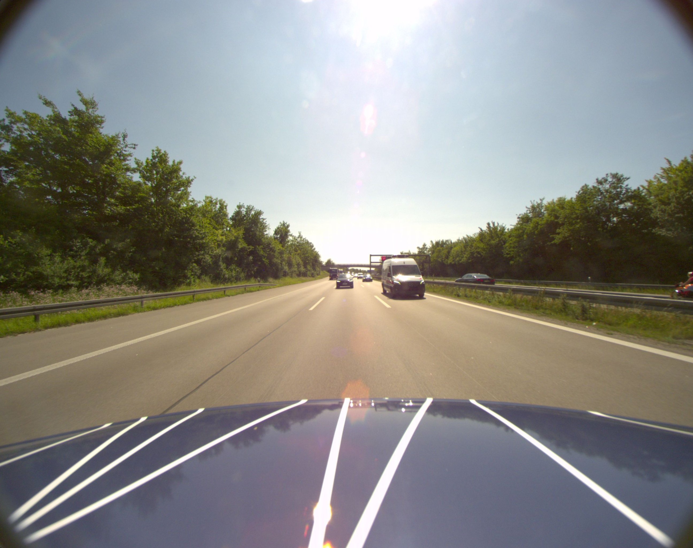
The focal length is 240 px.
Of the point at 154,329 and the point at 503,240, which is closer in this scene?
the point at 154,329

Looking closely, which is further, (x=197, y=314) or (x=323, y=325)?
(x=197, y=314)

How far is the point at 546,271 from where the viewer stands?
36.8 m

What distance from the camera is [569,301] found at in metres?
8.16

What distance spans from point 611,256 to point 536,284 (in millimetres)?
7835

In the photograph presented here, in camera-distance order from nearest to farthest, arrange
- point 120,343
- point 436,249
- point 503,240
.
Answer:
1. point 120,343
2. point 503,240
3. point 436,249

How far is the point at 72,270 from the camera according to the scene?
41.6ft

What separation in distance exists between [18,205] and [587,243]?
4779 centimetres

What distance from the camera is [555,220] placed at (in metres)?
33.8

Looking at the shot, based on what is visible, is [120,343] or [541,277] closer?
[120,343]

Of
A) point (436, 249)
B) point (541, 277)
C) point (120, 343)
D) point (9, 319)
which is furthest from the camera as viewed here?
point (436, 249)

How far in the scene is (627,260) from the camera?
84.0 ft

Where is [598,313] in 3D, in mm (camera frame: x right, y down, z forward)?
(7983, 1165, 7754)

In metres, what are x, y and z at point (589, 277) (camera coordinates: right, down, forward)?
(25.99, 0.12, 26.17)

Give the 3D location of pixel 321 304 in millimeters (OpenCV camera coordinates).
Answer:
(-1490, 1560, 13834)

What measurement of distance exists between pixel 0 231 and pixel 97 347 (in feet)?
33.9

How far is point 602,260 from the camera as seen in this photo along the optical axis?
94.7ft

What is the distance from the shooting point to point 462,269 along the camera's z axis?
206ft

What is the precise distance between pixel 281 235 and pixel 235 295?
4323cm

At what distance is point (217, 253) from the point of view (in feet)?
86.8

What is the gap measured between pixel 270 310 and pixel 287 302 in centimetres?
348

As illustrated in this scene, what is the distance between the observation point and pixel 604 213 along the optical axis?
2670 centimetres

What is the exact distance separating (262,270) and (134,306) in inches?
1035
